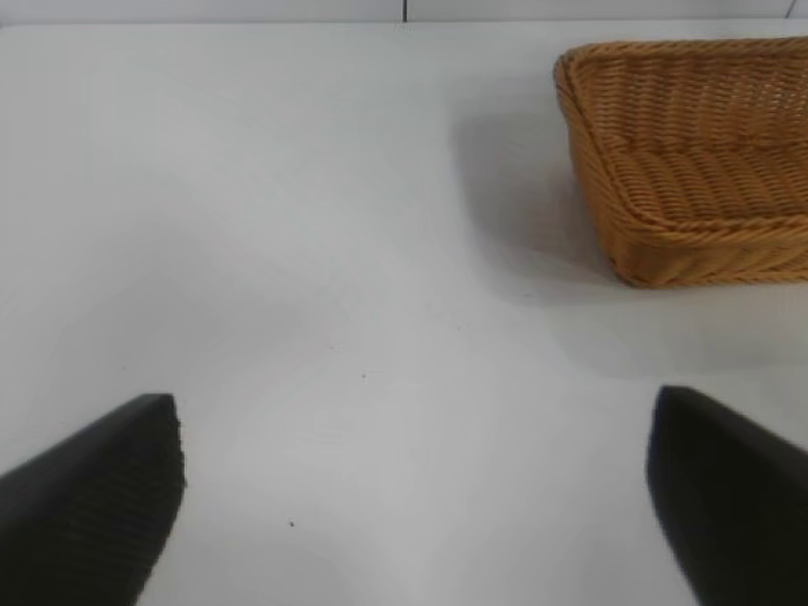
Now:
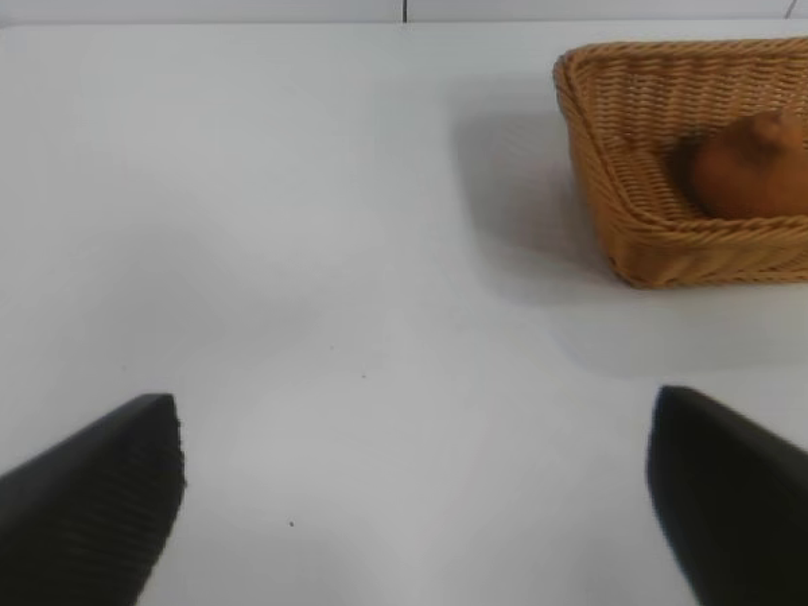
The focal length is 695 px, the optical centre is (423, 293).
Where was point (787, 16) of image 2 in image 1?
[787, 16]
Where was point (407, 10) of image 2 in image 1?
[407, 9]
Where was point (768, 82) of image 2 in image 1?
[768, 82]
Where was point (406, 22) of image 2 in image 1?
[406, 21]
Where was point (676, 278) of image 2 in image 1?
[677, 277]
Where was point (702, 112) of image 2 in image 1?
[702, 112]
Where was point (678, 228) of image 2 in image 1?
[678, 228]
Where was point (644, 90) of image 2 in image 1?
[644, 90]
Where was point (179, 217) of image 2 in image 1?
[179, 217]
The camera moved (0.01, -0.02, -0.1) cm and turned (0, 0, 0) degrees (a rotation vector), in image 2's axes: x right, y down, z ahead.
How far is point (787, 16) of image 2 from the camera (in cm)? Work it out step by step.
In image 1: (787, 16)
Lens distortion: small
Corrected for the turn = (787, 16) rotated by (0, 0, 0) degrees = (787, 16)
Disparity in x = 787 − 787 = 0 px, too small to triangulate
Depth ≈ 72.6 cm
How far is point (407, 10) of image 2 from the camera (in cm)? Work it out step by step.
In image 1: (407, 9)
Lens distortion: small
Corrected for the turn = (407, 9) rotated by (0, 0, 0) degrees = (407, 9)
Disparity in y = 9 − 10 = -1 px, too small to triangulate
Depth ≈ 68.5 cm
